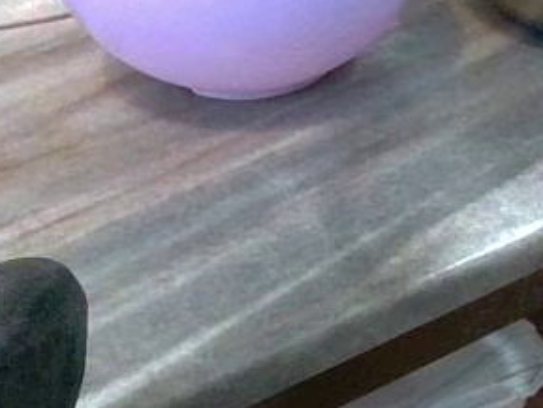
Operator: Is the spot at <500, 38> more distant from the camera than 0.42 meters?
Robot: No.
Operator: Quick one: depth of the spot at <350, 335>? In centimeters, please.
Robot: 19.4 centimeters.
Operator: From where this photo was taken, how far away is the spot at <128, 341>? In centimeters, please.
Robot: 18.9 centimeters.
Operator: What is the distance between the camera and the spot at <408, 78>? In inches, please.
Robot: 11.1 inches.
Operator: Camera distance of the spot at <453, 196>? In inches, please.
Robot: 8.9 inches.
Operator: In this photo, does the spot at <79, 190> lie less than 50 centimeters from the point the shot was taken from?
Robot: Yes.
